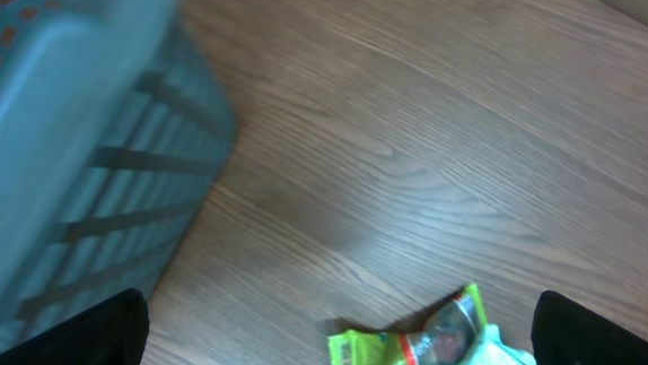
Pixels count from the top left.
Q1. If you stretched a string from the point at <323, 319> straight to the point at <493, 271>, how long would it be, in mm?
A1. 185

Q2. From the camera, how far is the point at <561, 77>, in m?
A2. 0.38

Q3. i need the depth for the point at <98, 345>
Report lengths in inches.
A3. 3

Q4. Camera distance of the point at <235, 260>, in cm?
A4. 39

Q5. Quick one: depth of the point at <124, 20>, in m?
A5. 0.11

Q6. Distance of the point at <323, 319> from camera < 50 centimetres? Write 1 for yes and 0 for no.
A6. 1

